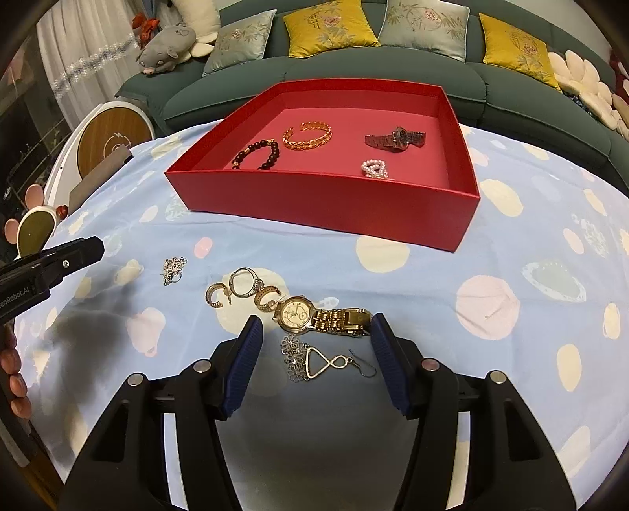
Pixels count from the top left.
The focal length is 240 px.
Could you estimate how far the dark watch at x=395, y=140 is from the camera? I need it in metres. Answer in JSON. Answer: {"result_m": 0.207}
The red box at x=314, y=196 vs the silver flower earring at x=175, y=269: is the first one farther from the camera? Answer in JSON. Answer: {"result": false}
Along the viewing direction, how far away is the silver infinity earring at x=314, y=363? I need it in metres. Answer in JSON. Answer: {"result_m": 0.117}
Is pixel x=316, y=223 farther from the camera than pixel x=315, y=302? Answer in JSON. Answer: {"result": true}
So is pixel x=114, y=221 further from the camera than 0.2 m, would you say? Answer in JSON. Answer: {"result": true}
